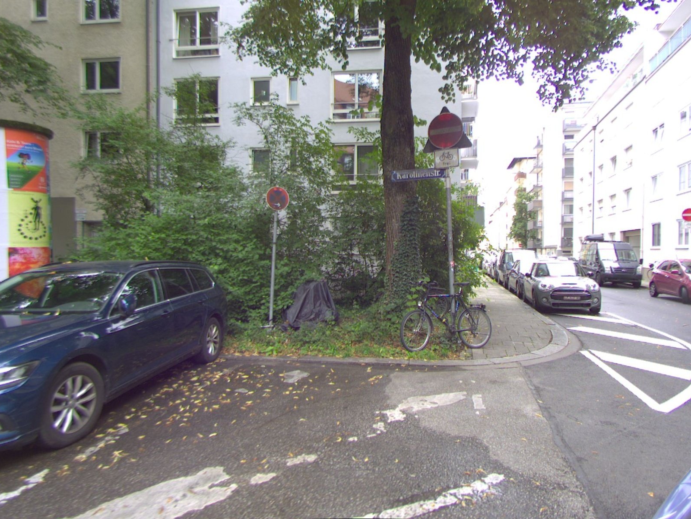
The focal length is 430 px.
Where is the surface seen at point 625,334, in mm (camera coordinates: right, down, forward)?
(5375, 1381, 8036)

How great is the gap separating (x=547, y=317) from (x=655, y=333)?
213 cm

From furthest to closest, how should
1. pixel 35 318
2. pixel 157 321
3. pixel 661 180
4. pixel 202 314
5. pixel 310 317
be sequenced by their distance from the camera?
pixel 661 180
pixel 310 317
pixel 202 314
pixel 157 321
pixel 35 318

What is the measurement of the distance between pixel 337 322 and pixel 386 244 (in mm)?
1639

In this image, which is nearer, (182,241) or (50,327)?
(50,327)

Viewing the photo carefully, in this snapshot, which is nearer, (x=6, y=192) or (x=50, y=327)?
(x=50, y=327)

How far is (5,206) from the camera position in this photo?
9079 millimetres

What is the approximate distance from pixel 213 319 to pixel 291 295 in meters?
1.85

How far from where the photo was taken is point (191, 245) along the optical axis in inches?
325

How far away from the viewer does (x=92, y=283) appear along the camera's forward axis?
5460mm

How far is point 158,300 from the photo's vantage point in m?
4.96

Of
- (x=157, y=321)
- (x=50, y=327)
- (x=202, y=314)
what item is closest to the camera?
(x=50, y=327)

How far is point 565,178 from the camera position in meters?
51.3

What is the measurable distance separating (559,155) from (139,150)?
5384 centimetres

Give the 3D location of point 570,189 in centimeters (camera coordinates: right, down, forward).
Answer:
(2685, -805, 5004)

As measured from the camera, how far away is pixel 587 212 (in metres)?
39.5

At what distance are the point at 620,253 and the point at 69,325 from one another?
25.8 metres

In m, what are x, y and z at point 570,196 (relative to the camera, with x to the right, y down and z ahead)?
(26.79, -7.17, 49.89)

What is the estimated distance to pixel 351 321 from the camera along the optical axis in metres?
7.77

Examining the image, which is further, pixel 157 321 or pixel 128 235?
pixel 128 235

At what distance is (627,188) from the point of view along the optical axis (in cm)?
2968

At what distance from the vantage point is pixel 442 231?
12140 millimetres

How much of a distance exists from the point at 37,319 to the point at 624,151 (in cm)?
3569
